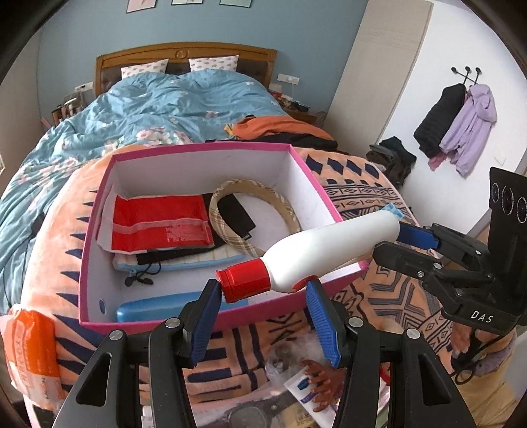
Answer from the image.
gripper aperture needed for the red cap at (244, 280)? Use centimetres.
Close to 2.8 centimetres.
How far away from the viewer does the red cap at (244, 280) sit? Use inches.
Roughly 4.6 inches from the viewpoint.
